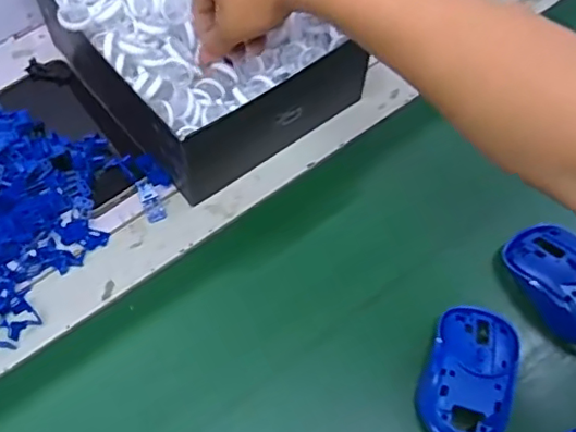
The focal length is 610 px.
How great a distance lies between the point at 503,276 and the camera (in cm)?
48.9

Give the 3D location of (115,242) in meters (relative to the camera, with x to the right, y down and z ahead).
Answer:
(-0.140, 0.022, 0.487)

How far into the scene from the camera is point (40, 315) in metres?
0.45

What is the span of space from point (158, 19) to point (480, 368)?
0.36 m

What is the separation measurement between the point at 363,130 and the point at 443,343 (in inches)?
8.07

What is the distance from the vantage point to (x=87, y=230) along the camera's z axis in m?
0.49

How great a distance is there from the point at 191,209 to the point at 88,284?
4.09 inches

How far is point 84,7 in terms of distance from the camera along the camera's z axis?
1.622 ft

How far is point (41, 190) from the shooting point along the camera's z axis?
498mm

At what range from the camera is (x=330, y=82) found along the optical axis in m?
0.56

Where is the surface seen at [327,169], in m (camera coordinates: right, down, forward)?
(0.034, -0.041, 0.588)

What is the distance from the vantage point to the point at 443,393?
16.31 inches

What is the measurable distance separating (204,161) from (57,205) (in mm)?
128

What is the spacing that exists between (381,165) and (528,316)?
18.0 cm

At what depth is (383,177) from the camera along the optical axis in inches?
22.50

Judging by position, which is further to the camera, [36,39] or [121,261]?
[36,39]

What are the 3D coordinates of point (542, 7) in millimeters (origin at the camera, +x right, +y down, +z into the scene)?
(236, -191, 635)

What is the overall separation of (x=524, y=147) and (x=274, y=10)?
184mm

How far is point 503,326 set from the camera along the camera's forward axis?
1.473ft
